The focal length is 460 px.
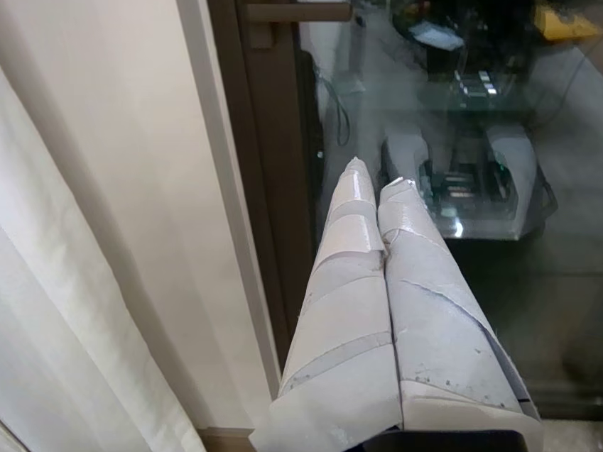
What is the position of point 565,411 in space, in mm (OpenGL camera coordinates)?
(716, -503, -1185)

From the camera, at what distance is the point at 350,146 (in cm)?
73.5

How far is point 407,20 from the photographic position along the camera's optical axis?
0.600 m

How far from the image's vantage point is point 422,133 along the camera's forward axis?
71.5cm

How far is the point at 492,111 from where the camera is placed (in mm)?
682

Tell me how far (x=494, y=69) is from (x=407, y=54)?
12.9 centimetres

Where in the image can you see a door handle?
[300,13]

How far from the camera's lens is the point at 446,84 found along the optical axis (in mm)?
659

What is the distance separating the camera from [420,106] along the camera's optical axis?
686 millimetres

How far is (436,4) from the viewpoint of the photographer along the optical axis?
58.2 centimetres

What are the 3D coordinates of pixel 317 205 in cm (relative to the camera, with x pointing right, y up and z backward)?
(2.9, 3.4, -78.1)

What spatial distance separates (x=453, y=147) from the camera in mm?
729
